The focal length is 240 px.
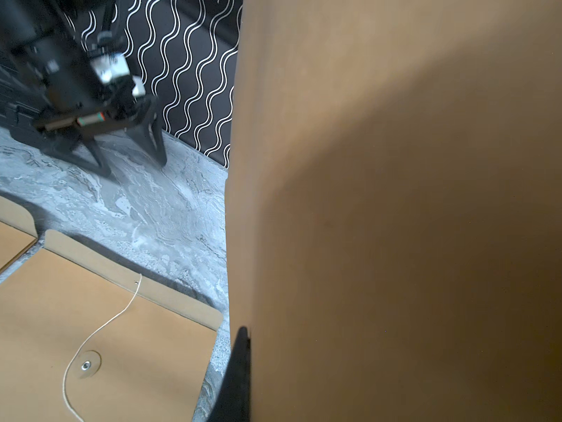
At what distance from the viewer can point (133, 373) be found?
0.785 ft

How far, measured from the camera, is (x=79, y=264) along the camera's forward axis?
0.265m

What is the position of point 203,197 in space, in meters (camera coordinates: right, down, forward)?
(-0.161, -0.026, 0.463)

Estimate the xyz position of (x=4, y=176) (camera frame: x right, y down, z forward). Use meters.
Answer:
(-0.374, -0.043, 0.273)

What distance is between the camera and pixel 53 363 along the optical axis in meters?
0.206

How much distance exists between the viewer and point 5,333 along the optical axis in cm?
19.7

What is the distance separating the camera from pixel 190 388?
261 mm

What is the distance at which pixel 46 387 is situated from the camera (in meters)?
0.196

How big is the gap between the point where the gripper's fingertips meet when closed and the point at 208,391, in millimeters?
248

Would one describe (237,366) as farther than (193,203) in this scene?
No

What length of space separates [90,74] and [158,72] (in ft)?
0.962

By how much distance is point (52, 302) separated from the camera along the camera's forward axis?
0.755ft

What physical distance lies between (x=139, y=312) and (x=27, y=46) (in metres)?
0.279

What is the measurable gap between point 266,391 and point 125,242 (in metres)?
0.339

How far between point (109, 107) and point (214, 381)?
328 millimetres

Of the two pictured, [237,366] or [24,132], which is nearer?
[237,366]

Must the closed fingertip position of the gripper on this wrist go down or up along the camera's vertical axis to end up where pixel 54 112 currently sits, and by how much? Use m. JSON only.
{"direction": "up", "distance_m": 0.154}

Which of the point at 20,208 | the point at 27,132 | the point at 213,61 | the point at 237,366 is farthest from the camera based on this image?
the point at 213,61

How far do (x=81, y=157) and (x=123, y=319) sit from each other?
23.3 centimetres

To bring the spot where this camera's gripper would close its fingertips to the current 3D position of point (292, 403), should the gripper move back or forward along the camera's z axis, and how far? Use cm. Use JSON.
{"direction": "back", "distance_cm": 2.9}

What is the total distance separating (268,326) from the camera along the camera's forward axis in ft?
0.271

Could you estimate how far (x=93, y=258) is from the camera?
0.272 metres

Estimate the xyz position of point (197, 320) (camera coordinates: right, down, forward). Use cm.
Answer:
(-11.4, 13.6, 30.6)

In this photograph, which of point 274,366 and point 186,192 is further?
point 186,192

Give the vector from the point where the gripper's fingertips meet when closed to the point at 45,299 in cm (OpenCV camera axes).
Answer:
(-24.6, 4.2, 13.3)

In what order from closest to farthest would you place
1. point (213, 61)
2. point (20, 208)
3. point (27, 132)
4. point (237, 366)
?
point (237, 366) → point (20, 208) → point (27, 132) → point (213, 61)

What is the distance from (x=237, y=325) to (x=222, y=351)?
0.226m
